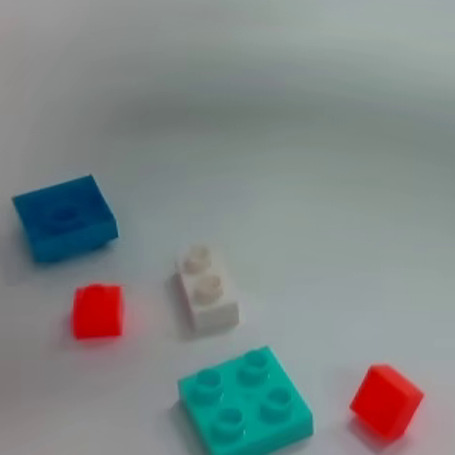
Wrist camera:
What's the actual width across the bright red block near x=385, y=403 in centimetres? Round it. 2 cm
